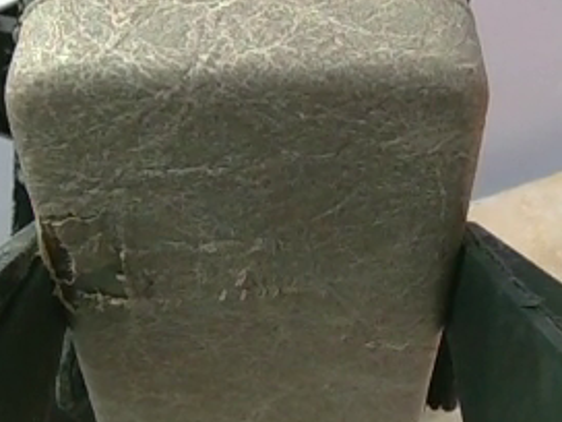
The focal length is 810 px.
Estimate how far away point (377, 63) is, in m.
0.104
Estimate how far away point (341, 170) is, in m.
0.111
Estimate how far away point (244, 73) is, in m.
0.103
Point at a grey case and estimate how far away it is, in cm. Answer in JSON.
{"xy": [248, 121], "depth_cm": 10.6}
